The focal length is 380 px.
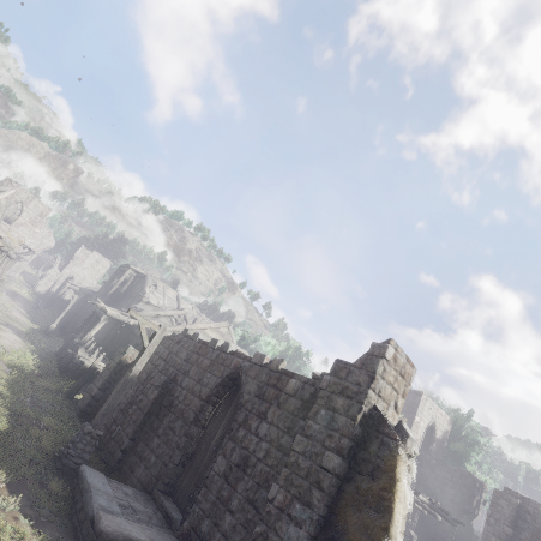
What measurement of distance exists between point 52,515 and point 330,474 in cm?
659

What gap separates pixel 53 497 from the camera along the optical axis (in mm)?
10056

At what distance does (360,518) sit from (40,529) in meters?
6.69

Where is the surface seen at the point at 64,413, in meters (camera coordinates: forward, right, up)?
(17.24, -8.67, -5.90)

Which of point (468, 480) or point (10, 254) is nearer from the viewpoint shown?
point (468, 480)

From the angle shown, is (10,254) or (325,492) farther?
(10,254)

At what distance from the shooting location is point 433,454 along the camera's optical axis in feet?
120

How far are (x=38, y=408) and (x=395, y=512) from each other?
14.6 metres

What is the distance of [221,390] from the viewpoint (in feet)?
42.5

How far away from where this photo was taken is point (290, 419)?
1005cm

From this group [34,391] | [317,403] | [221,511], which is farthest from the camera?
[34,391]

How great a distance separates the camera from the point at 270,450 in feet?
32.6

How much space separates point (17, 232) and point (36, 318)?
35.1 ft

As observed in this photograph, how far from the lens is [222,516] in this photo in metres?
9.83

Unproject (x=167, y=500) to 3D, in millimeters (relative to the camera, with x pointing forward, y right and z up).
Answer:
(11919, -2932, -6506)

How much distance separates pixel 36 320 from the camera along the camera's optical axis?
46.8 metres

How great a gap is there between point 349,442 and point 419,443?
31.8 m

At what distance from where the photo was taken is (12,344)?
973 inches

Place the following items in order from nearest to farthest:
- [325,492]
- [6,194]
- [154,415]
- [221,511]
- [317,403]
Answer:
[325,492], [317,403], [221,511], [154,415], [6,194]

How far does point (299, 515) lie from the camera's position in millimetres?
8039

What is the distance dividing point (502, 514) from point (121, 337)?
26193 millimetres

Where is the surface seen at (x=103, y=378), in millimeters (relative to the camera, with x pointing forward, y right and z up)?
(19259, -7926, -5024)
